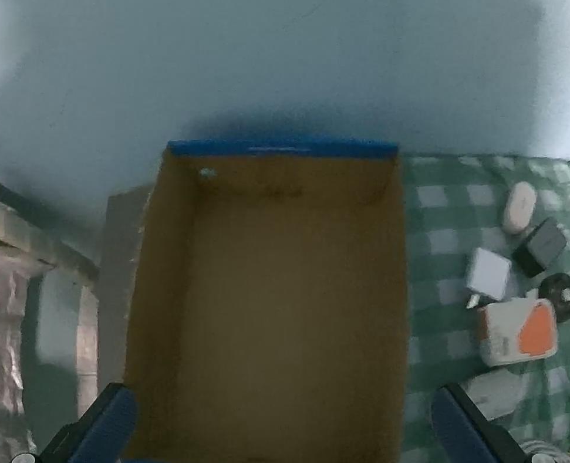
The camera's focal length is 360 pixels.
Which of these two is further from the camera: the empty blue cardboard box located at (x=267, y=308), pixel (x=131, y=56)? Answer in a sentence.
The more distant is the empty blue cardboard box located at (x=267, y=308).
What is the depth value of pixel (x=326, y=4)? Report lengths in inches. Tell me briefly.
9.5 inches, roughly.
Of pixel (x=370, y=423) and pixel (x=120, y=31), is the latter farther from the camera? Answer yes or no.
no
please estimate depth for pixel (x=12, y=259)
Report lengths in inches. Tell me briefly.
Estimated at 15.5 inches.
